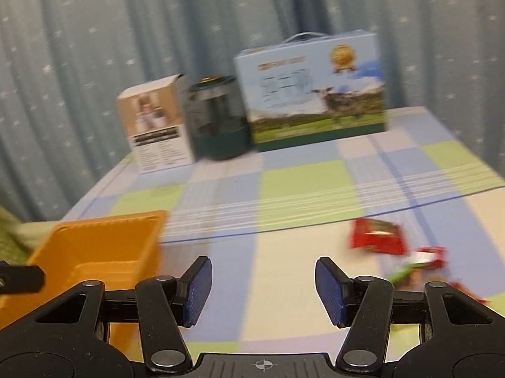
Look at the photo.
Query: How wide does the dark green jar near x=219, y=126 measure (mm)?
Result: roughly 118 mm
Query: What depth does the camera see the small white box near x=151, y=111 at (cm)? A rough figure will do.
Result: The depth is 65 cm.
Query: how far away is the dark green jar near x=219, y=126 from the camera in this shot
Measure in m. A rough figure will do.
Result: Roughly 0.66 m from the viewpoint.
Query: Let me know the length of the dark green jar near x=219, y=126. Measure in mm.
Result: close to 175 mm
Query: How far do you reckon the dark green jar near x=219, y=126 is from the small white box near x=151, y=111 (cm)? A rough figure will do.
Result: Around 15 cm.
